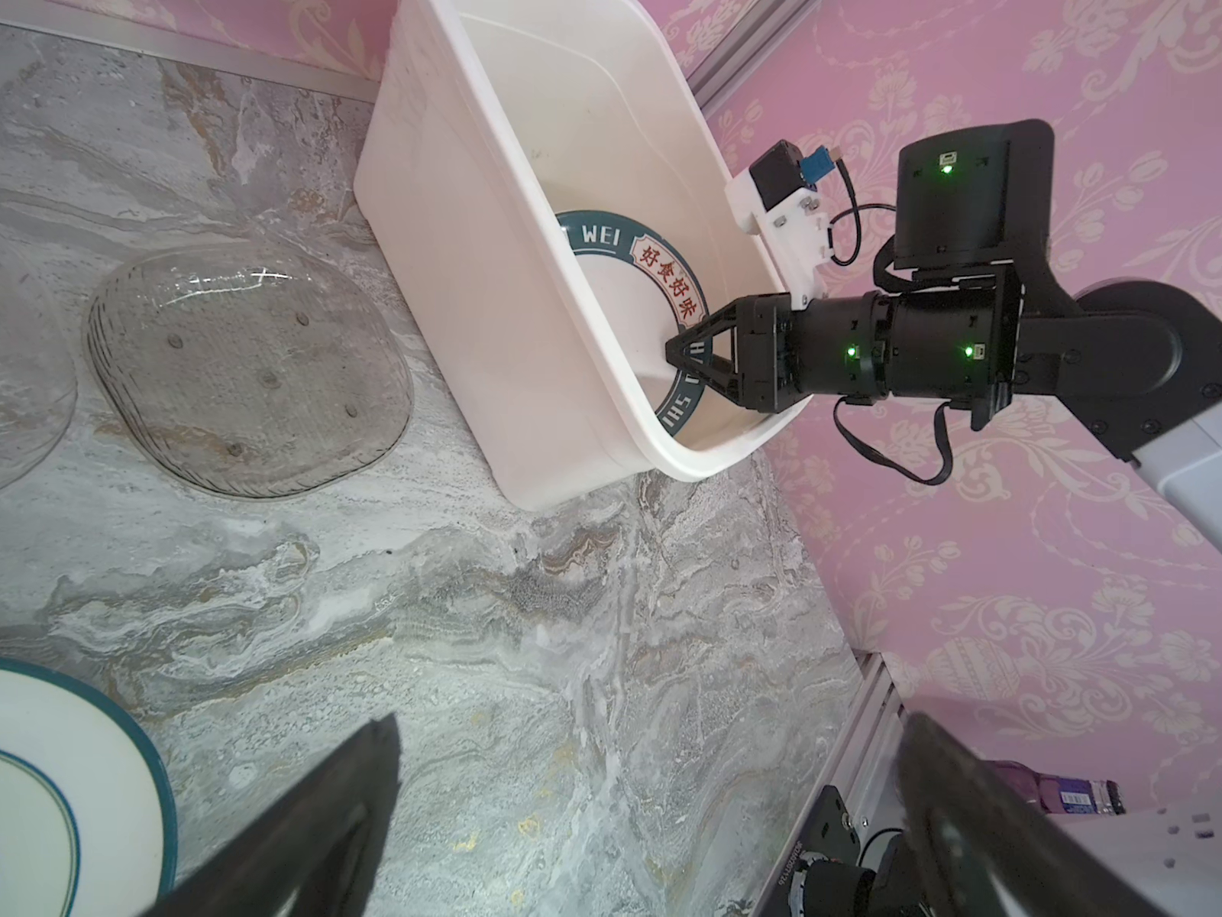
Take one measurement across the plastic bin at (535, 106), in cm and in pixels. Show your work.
Real size: about 26.5 cm
Edge pixels: (411, 308), (720, 158)
Size in pixels = sqrt((720 - 411)^2 + (308 - 158)^2) = 343 px
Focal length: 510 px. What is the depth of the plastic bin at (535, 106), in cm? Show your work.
Depth = focal length * real size / size in pixels = 510 * 26.5 / 343 = 39.4 cm
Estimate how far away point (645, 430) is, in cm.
25.7
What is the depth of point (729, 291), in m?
0.444
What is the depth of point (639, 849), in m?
0.377
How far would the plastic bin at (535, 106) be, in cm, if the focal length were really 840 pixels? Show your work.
Depth = focal length * real size / size in pixels = 840 * 26.5 / 343 = 64.9 cm
